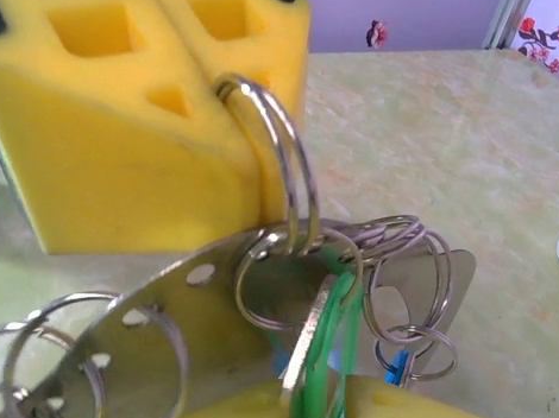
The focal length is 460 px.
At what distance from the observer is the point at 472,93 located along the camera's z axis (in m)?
0.585

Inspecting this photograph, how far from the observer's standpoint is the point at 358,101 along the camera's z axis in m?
0.540

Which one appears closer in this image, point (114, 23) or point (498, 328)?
point (114, 23)

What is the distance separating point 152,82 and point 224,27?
0.072ft

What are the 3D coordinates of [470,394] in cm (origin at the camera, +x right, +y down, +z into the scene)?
(11.9, 11.6, 27.7)

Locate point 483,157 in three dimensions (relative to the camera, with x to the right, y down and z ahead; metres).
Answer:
(0.216, -0.055, 0.477)

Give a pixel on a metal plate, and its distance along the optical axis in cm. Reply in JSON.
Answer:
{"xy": [154, 335], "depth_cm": 7.4}

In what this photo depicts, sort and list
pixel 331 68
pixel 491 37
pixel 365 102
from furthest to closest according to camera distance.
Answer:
1. pixel 491 37
2. pixel 331 68
3. pixel 365 102

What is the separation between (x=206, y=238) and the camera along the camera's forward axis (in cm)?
6.4

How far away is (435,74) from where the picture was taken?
0.618 metres

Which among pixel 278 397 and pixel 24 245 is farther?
pixel 24 245

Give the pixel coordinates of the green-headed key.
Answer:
(341,320)

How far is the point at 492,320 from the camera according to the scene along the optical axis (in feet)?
1.055

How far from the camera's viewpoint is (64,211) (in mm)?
66

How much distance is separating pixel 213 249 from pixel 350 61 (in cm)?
60.0

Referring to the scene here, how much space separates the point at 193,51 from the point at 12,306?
0.967ft

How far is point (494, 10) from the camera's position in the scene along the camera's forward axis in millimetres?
757

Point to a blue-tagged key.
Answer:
(397,366)

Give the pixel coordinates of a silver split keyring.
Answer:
(284, 158)

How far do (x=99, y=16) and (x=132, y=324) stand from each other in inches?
1.74

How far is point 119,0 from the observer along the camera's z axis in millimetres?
65
